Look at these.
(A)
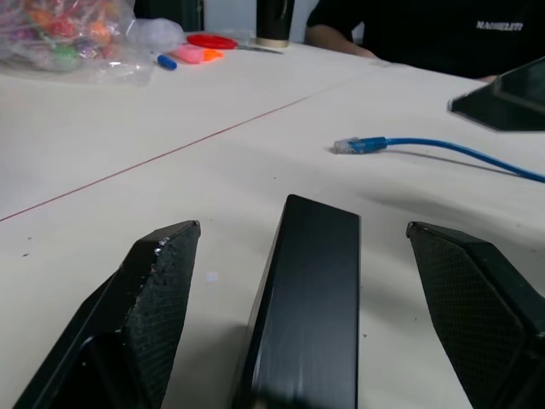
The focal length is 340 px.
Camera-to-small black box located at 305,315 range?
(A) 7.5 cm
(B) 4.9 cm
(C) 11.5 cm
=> A
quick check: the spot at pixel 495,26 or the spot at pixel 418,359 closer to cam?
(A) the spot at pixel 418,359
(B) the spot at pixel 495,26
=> A
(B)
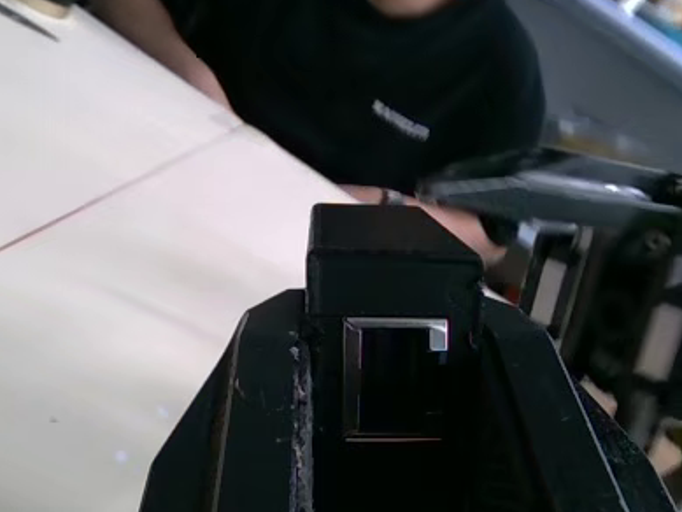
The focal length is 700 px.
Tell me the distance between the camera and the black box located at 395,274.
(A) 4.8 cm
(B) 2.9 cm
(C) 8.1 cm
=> C
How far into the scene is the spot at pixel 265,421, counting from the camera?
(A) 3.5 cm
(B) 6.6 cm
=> B
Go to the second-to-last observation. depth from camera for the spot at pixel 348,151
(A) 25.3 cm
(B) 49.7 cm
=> A
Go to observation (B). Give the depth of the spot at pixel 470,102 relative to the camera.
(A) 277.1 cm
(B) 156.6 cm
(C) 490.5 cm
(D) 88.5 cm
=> D
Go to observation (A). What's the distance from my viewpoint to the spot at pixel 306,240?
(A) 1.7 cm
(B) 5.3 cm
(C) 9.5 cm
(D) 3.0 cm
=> C
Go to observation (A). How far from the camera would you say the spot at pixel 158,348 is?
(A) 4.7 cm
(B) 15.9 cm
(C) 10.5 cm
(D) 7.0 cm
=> D
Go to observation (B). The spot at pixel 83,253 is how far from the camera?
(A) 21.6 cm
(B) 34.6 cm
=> B
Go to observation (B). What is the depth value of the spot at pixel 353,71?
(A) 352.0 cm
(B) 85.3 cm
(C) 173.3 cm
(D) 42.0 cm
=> B
